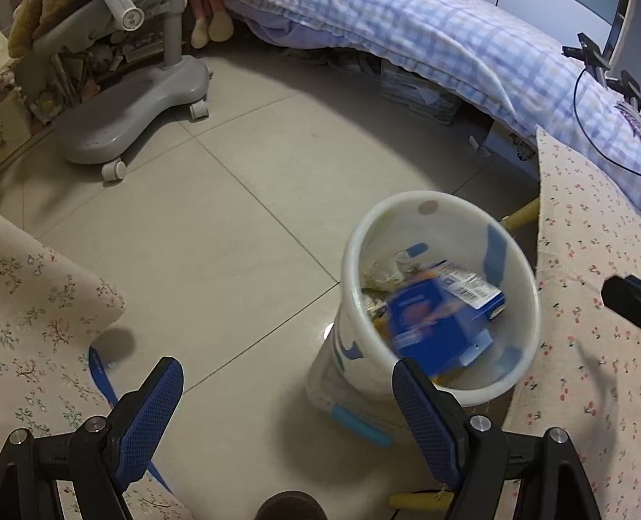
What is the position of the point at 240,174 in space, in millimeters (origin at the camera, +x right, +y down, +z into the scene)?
(-192, -212, 714)

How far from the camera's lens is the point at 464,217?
0.930 ft

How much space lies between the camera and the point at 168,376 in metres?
0.08

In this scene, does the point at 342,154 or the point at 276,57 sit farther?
the point at 276,57

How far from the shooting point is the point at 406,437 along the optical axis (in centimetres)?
33.0

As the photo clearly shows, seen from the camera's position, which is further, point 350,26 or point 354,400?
point 350,26

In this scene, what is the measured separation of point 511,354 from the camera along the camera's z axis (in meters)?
0.23

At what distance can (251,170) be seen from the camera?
72.3 centimetres

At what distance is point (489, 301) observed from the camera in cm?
26.2

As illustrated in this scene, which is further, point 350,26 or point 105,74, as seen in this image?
point 105,74

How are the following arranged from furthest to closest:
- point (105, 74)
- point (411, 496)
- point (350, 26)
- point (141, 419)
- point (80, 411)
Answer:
point (105, 74)
point (350, 26)
point (411, 496)
point (80, 411)
point (141, 419)

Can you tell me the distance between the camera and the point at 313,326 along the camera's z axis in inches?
21.04

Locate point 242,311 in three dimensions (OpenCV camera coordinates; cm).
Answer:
(-14.0, 9.2, 53.7)

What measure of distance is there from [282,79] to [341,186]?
0.59m

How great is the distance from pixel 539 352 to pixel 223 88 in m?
1.15

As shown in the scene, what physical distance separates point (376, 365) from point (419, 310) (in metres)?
0.11

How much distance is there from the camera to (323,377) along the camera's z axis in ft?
1.18

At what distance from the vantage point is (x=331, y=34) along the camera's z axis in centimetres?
75.9

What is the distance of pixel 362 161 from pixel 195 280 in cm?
50.5

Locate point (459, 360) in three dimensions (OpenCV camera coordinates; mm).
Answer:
(126, 87, 245)

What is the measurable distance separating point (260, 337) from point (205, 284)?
0.495 feet

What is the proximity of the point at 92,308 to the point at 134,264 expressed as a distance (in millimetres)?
242

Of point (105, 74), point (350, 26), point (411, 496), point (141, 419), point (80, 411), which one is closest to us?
point (141, 419)
